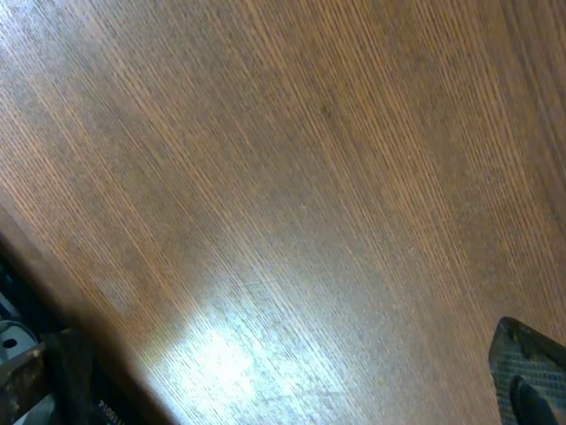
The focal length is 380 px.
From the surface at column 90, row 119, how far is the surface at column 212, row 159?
~0.073 m

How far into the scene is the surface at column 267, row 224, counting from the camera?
~0.234 m

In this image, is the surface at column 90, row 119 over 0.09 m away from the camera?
Yes

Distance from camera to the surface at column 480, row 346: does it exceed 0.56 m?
No

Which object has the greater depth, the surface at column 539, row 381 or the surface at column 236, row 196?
The surface at column 236, row 196

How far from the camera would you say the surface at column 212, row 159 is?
~0.221 m

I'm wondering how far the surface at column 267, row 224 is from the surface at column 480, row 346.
~0.166 m

